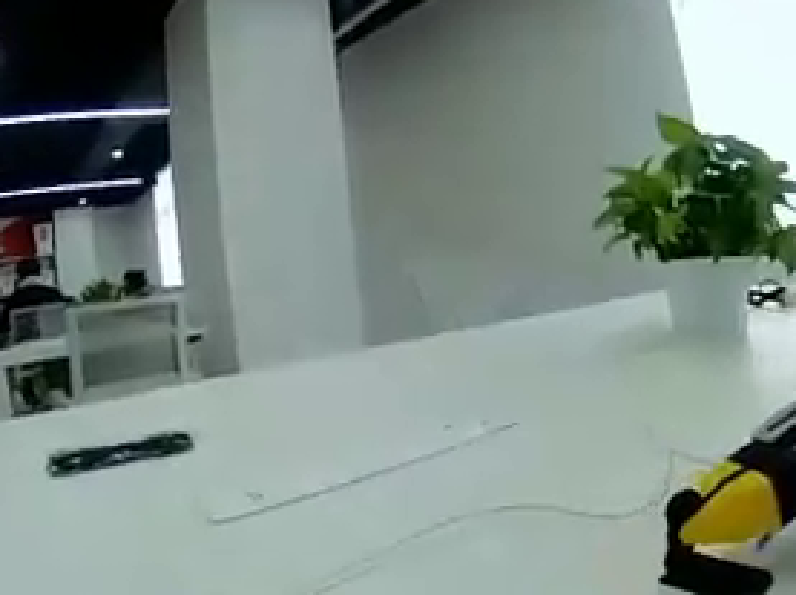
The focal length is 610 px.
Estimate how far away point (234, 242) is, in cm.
261.1
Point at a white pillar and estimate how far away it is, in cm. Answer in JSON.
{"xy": [254, 73], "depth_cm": 264.0}
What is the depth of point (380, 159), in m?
3.645
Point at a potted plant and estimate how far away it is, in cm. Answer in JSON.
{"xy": [699, 208], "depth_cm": 79.1}
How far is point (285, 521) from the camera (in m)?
0.389
